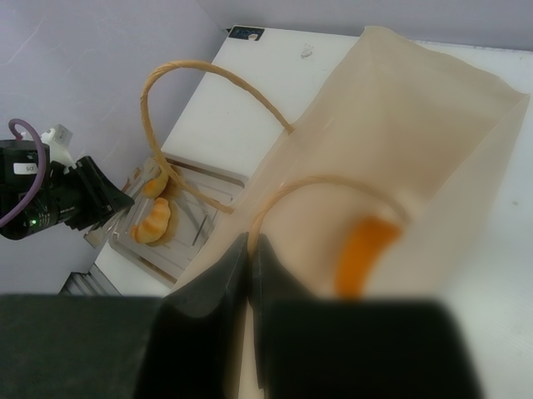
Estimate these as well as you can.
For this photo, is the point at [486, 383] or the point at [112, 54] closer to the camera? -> point at [486, 383]
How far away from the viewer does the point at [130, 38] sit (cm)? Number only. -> 71.2
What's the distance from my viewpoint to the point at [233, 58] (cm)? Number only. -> 79.0
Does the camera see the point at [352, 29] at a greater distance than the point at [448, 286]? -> Yep.
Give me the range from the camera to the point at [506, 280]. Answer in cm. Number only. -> 39.5
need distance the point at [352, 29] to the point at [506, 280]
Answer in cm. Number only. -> 51.1
